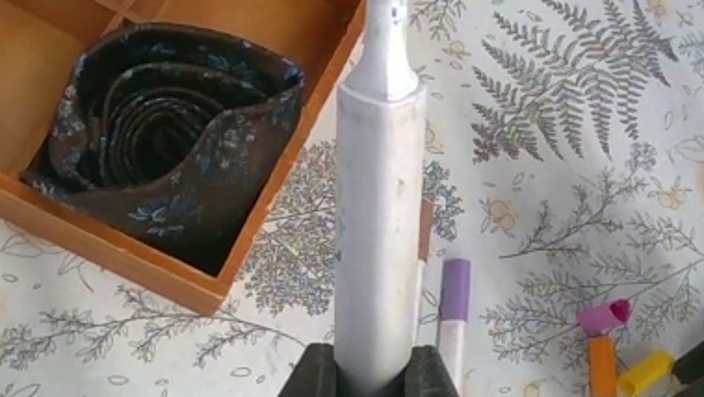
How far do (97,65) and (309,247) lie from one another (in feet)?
0.41

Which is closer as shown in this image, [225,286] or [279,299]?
[225,286]

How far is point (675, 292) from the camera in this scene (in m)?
0.43

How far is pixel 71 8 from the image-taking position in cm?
34.4

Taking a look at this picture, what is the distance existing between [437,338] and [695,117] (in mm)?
216

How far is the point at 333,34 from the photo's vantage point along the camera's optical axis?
40.7cm

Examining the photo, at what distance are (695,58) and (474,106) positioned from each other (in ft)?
0.51

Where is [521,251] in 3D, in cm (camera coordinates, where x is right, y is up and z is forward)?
(8.7, -2.8, 40.7)

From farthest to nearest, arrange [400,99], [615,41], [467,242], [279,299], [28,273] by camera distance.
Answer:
1. [615,41]
2. [467,242]
3. [279,299]
4. [28,273]
5. [400,99]

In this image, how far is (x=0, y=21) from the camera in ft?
1.19

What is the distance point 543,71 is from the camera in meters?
0.44

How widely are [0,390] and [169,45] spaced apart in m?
0.15

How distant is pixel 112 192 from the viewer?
10.78 inches

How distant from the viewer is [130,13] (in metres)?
0.33

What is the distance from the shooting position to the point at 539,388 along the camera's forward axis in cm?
38.7

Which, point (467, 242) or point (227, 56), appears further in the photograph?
point (467, 242)

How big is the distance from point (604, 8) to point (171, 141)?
27.4 centimetres

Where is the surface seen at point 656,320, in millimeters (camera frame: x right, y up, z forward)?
(163, -65, 418)

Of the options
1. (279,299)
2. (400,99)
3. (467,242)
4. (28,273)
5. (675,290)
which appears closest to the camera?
(400,99)

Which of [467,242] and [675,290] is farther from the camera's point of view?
[675,290]

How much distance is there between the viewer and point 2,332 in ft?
1.08

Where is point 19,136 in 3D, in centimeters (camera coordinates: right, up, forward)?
(-14.2, 2.6, 35.1)

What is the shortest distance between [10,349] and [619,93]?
340 millimetres
